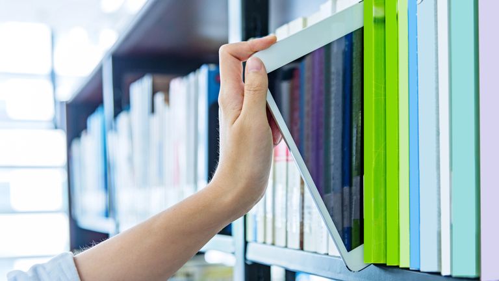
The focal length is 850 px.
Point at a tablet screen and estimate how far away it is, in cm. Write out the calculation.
Pixel: (329, 126)
Edges: (318, 50), (349, 249)
Apparent span = √((349 − 318)² + (249 − 50)²) = 201 px
True span ≈ 16.5 cm
Depth = focal length × true span / apparent span = 850 × 16.5 / 201 = 69.8 cm
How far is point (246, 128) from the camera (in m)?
0.695
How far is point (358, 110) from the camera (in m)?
0.676
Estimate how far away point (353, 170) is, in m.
0.679
